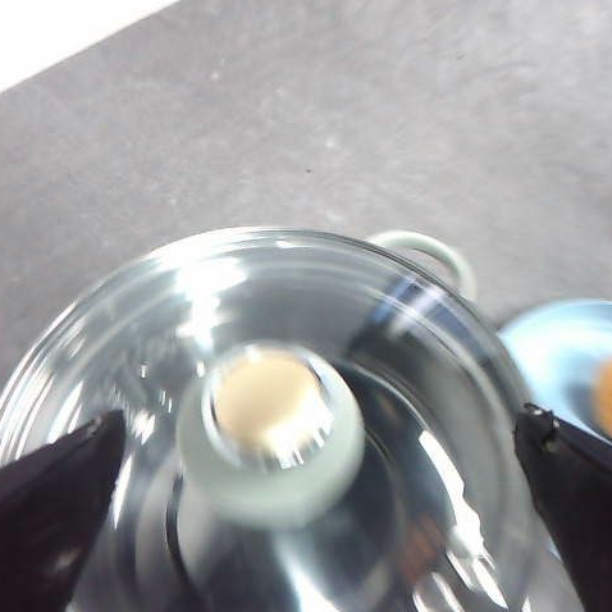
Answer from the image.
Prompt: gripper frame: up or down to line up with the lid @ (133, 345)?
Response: down

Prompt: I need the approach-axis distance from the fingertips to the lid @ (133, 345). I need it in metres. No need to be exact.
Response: 0.14

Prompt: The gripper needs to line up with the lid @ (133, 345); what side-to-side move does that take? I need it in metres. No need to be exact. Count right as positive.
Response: -0.09

